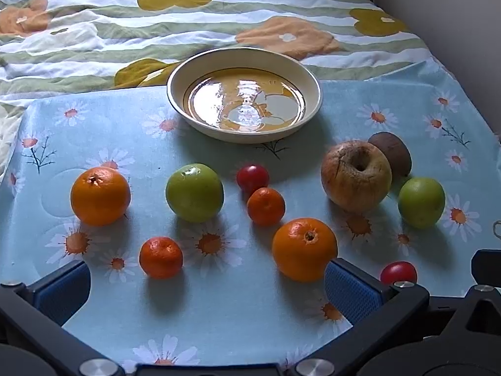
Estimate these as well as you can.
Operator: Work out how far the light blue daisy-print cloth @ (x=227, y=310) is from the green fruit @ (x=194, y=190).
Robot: Approx. 4.4 inches.
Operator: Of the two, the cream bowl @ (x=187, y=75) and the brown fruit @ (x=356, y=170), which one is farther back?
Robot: The cream bowl.
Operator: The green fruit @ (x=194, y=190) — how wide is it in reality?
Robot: Approx. 2.1 inches.
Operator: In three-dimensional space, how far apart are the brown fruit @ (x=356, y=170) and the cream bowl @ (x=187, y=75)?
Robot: Approx. 10.8 inches.
